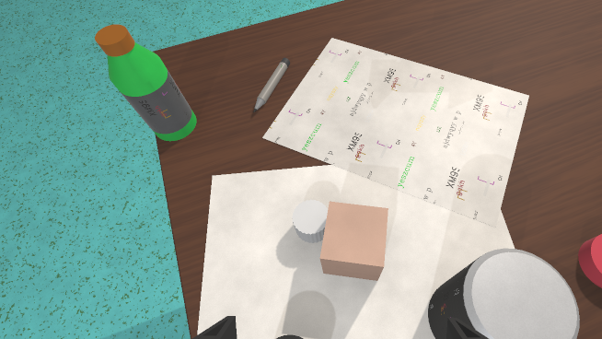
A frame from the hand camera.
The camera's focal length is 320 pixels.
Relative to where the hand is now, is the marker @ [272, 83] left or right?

Left

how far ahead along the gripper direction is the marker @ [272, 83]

35.4 cm

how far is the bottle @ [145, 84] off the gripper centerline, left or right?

Left 20.4 cm

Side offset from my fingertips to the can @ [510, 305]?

Right 11.1 cm

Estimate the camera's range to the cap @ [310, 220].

32.6 cm

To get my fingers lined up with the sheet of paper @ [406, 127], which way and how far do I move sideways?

Right 8.4 cm

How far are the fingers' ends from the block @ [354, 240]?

16.9 cm

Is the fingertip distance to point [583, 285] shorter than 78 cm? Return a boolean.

True

